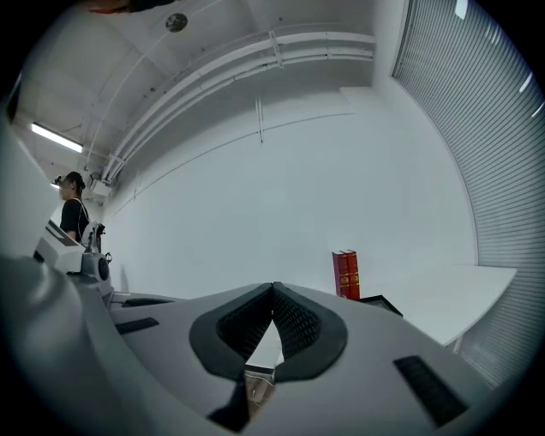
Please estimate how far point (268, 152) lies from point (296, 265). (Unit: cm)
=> 88.2 cm or so.
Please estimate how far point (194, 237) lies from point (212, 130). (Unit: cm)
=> 120.6 cm or so.
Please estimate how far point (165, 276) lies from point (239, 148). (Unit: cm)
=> 153.5 cm or so.
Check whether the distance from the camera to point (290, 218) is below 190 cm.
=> yes
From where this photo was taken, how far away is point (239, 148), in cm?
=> Roughly 108.4 cm.
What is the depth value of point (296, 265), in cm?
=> About 79.1 cm.
